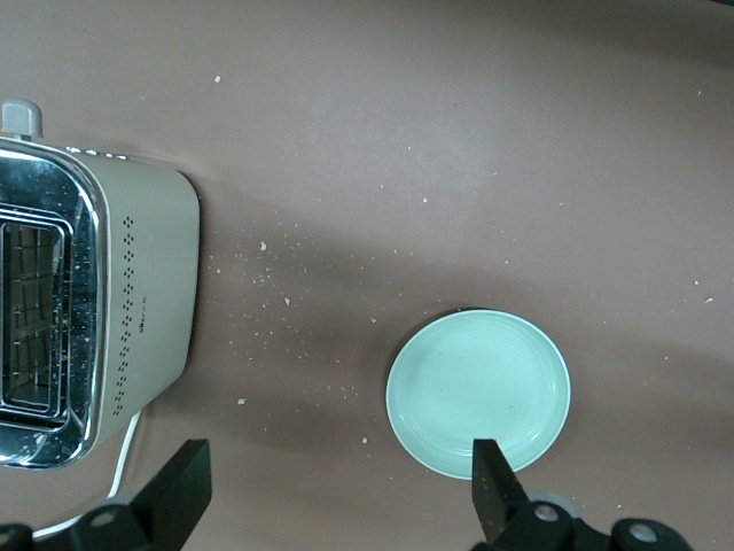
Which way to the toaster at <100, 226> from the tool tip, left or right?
left

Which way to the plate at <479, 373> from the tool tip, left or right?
right

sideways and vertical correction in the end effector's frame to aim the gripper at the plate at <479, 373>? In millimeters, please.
right: 132mm, down: 71mm

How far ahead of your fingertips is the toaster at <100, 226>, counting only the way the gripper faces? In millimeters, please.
152mm

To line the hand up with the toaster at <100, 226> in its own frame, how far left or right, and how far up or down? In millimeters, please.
left: 179mm, up: 87mm

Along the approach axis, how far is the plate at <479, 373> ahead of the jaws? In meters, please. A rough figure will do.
0.33m

